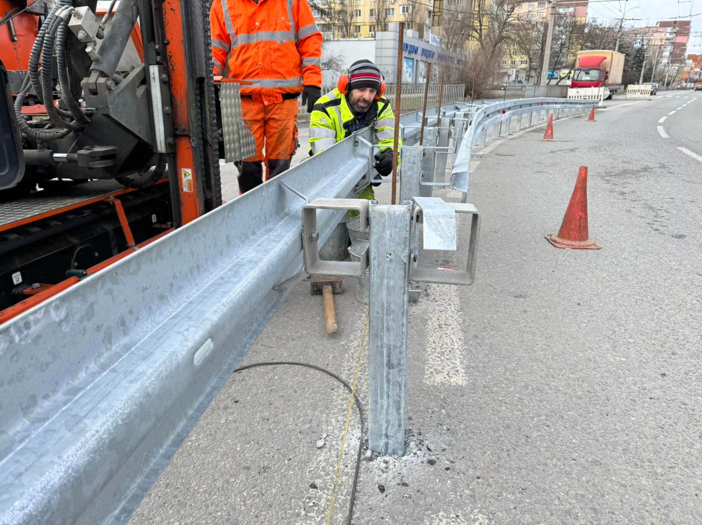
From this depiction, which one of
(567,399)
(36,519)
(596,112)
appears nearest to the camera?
(36,519)

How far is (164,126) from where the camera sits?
3137 millimetres

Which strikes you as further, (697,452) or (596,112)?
(596,112)

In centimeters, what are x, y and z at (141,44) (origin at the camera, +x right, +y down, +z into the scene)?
(-140, -146, 342)

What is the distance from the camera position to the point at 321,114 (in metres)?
4.40

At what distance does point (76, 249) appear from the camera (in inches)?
119

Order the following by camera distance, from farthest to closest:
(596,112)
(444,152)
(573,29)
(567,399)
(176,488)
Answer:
(573,29) → (596,112) → (444,152) → (567,399) → (176,488)

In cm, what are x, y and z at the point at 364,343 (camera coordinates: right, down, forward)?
(9, 52, 329)

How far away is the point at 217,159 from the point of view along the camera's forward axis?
3.46m

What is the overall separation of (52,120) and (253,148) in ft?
4.37

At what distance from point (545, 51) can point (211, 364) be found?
41.2 meters

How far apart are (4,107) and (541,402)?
2.92 m

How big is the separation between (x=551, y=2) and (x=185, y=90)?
146ft

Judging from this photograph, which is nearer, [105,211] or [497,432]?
[497,432]

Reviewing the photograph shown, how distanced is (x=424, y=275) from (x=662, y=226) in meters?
5.07

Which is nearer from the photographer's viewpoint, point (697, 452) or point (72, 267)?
point (697, 452)

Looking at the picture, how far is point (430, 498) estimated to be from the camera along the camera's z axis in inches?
82.1

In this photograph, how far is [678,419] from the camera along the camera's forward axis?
2.54m

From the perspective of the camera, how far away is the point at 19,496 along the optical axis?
2.24 feet

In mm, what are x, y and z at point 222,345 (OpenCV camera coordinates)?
(-312, 202, 1244)

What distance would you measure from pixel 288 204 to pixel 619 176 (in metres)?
8.29

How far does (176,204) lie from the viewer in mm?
3422

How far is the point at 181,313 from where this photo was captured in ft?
3.80
